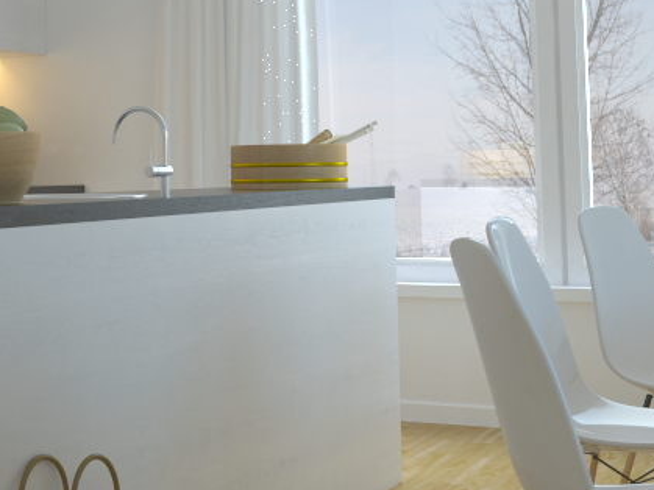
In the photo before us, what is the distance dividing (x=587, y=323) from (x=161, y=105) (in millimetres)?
1982

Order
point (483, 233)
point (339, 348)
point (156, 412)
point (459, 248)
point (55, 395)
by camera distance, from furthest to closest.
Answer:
point (483, 233)
point (339, 348)
point (156, 412)
point (55, 395)
point (459, 248)

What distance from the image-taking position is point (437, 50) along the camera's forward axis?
569 cm

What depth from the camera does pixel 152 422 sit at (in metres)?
3.05

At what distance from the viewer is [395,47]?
5751mm

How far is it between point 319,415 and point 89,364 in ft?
4.21

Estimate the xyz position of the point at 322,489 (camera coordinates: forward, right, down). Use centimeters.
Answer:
(400, -2, 67)

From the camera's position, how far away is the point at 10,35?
5969 mm

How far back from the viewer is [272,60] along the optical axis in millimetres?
5756

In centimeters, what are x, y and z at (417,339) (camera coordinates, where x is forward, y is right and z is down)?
(570, 36, 37)

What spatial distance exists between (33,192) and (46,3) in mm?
980

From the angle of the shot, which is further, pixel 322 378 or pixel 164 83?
pixel 164 83

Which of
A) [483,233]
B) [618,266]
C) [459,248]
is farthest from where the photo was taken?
[483,233]

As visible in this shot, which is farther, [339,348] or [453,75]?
[453,75]

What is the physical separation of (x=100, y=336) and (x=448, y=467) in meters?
2.28

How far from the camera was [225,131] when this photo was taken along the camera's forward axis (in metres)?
5.85

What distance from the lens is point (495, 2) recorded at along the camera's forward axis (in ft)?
18.3

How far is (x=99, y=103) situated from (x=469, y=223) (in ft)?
5.74

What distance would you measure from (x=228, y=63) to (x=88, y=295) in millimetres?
3148

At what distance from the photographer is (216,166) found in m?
5.89

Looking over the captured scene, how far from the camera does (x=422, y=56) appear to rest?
5.71 metres

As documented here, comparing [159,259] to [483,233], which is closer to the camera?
[159,259]

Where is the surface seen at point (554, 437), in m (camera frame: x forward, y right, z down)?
(2.08, 0.32, 0.27)
